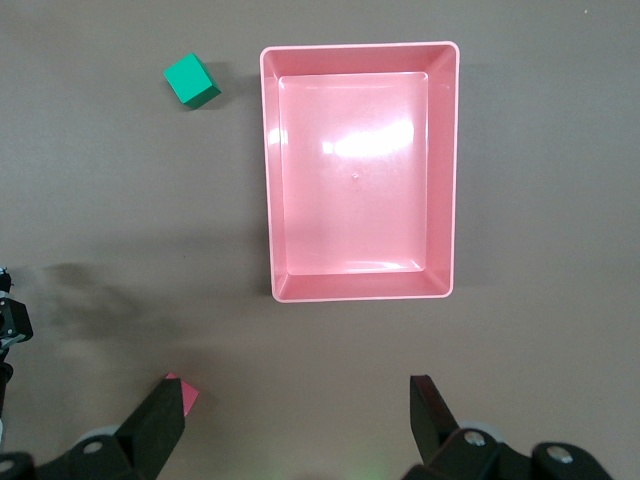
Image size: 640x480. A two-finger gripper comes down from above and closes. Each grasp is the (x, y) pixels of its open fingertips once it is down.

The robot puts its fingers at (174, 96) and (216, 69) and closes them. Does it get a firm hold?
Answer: Yes

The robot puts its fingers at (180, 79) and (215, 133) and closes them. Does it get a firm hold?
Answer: No

